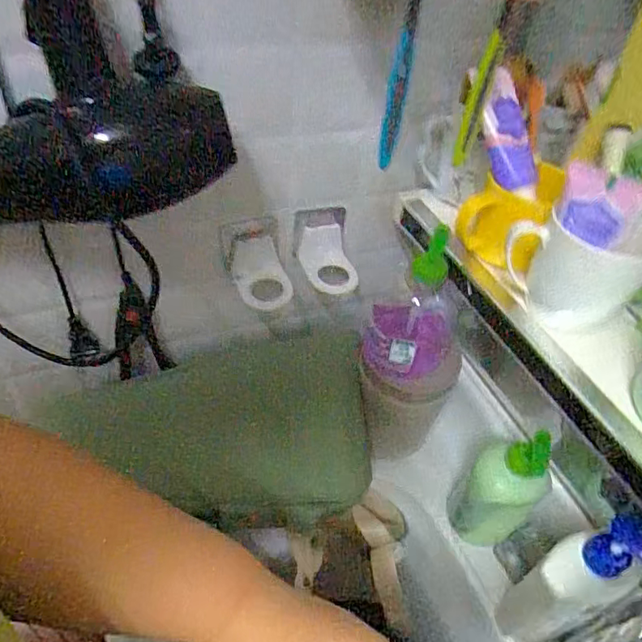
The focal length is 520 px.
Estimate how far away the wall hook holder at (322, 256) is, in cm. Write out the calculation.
Endpoints: (315, 209), (332, 296)
Actual size ≈ 9.1 cm
Size in pixels = √((332 - 315)² + (296 - 209)²) = 89 px
Distance = focal length · actual size / size in pixels = 520 · 9.1 / 89 = 53.2 cm
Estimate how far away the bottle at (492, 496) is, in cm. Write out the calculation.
Endpoints: (547, 431), (459, 537)
Actual size ≈ 13.6 cm
Size in pixels = √((547 - 459)² + (537 - 431)²) = 138 px
Distance = focal length · actual size / size in pixels = 520 · 13.6 / 138 = 51.2 cm
